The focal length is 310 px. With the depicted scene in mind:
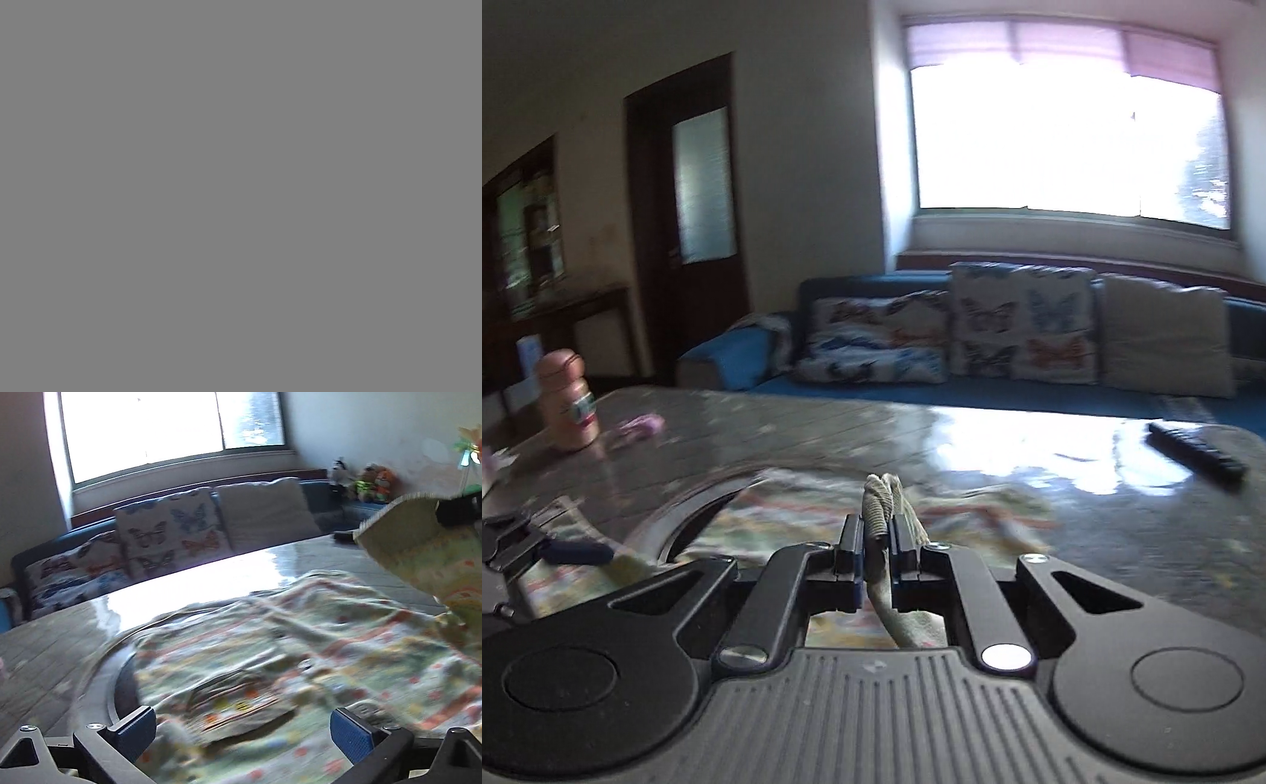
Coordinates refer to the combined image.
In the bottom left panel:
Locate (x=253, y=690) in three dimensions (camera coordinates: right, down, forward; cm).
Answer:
(1.1, 9.0, 26.0)

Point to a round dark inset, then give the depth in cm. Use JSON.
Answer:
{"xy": [124, 688], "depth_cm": 29.1}

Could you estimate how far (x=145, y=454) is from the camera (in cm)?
250.3

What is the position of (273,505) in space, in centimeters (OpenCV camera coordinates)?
(20.7, -54.1, 196.4)

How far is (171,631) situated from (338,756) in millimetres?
264

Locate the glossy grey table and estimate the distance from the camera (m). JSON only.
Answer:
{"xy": [55, 660], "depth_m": 0.360}

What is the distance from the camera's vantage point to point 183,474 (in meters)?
2.54

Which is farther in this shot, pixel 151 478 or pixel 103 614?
pixel 151 478

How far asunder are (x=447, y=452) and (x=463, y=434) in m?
0.27

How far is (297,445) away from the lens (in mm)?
2802

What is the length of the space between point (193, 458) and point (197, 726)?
2769 mm

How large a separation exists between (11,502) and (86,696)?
6.425 feet

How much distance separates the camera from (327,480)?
7.616ft

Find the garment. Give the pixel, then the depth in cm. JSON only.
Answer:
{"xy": [282, 651], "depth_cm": 30.9}

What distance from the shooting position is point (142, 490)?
244.1 cm

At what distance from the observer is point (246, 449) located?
2.79m

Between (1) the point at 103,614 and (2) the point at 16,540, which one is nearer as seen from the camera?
(1) the point at 103,614

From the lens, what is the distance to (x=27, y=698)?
28.5cm

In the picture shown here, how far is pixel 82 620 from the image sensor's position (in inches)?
18.58

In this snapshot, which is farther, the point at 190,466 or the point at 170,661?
the point at 190,466
